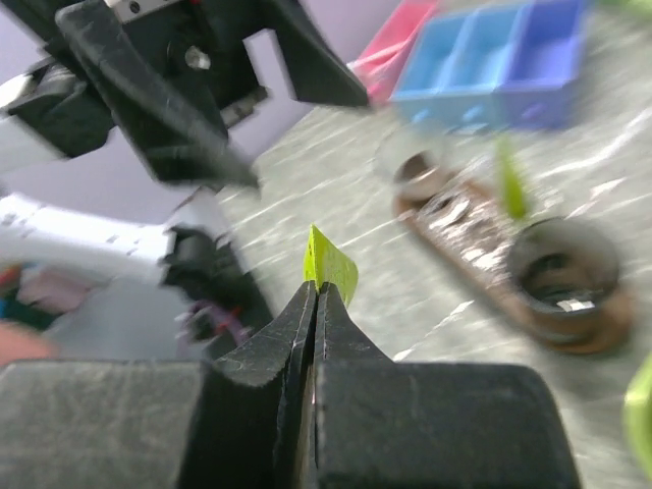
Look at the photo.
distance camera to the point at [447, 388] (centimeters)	3.2
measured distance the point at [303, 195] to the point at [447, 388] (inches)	26.1
